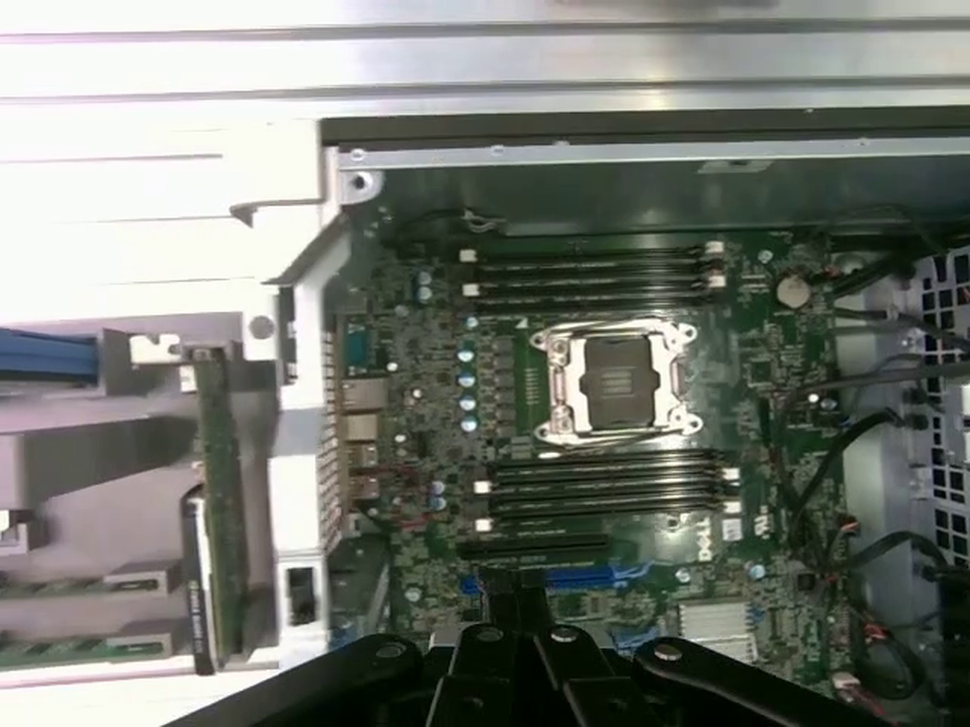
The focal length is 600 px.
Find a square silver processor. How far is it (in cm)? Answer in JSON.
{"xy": [614, 385], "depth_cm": 36.2}
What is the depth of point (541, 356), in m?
0.362
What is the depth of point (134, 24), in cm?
37.6
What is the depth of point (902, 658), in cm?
36.4
